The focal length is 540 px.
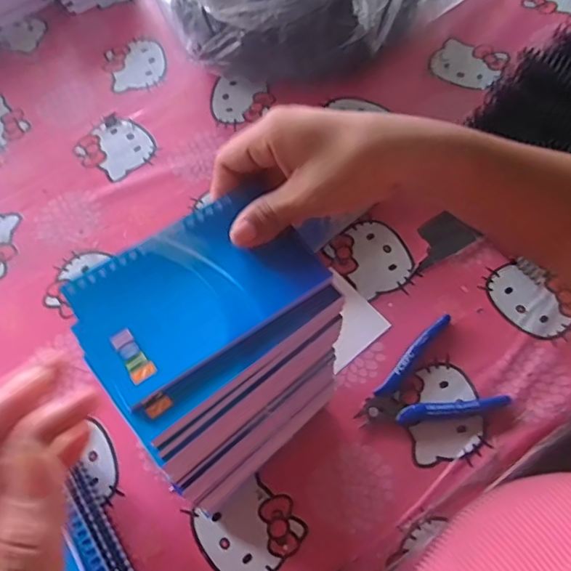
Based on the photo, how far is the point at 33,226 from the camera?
0.553 metres

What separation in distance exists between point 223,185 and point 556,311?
0.329m

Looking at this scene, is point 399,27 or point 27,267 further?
point 399,27

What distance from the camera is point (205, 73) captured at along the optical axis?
632 mm

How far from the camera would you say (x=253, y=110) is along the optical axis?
606 millimetres

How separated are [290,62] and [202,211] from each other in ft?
1.097

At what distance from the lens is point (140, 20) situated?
0.689 m

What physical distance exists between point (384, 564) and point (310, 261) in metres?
0.245

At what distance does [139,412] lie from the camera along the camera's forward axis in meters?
0.281

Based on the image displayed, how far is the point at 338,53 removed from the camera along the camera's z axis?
0.575 m

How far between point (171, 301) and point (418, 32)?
1.649 ft

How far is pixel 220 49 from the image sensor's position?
0.589 m

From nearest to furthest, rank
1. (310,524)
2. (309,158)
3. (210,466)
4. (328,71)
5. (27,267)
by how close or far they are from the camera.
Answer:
1. (309,158)
2. (210,466)
3. (310,524)
4. (27,267)
5. (328,71)

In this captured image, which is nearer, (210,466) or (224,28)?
(210,466)

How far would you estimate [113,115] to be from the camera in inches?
24.13

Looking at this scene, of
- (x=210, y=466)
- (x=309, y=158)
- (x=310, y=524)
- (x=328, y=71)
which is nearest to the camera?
(x=309, y=158)

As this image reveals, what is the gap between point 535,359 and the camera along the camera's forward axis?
464 millimetres

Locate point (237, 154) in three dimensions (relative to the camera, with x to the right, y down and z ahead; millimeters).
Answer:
(-28, -76, 313)

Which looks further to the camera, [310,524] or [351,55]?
[351,55]

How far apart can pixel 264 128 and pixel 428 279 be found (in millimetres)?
264

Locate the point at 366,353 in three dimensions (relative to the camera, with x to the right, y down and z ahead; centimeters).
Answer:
(7.1, 6.0, 47.9)

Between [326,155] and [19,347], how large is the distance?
362 millimetres

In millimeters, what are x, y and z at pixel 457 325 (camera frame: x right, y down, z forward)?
(153, 35, 484)
